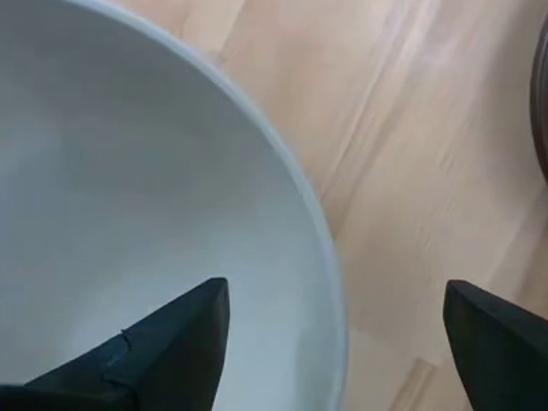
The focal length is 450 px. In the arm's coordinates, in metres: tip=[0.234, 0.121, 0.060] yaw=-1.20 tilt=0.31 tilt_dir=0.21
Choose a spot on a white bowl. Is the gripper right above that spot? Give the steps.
White bowl: pixel (22, 209)
Spot straight below the gripper: (344, 303)
Offset right in the image ≈ -0.113 m
Offset up in the image ≈ 0.022 m
Image right, in the arm's axes = (cos(yaw), sin(yaw)) = (cos(-1.20), sin(-1.20)) = (0.362, -0.932)
Image up, in the arm's axes = (-sin(yaw), cos(yaw)) = (0.932, 0.362)
Move = offset right × image right + offset up × image up = -0.113 × (0.362, -0.932) + 0.022 × (0.932, 0.362) = (-0.020, 0.113) m
Target = tip + move = (0.234, 0.121) + (-0.020, 0.113) = (0.214, 0.234) m
Distance to move = √((-0.020)² + 0.113²) = 0.115 m
Lined up (within 0.02 m)? 0.115 ≥ 0.02, so no
